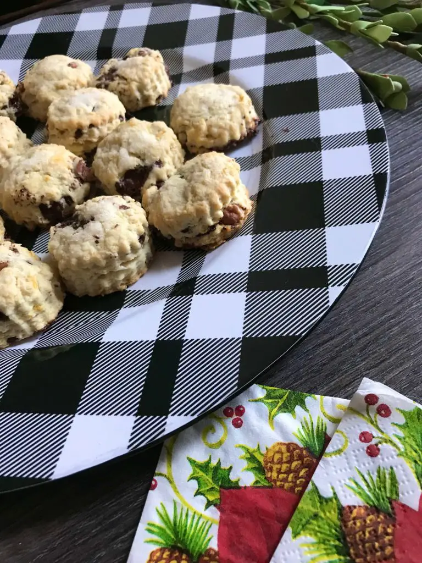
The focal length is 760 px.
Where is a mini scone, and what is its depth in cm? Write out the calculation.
Location: (200, 203)
Endpoints: (155, 226), (240, 180)
Span in pixels = √((240 − 155)² + (226 − 180)²) = 97 px
Real span ≈ 4.8 cm
Depth = focal length × real span ÷ span in pixels = 760 × 4.8 ÷ 97 = 37.6 cm
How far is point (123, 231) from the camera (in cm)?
36.3
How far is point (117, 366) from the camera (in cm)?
32.9
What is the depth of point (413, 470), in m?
0.299
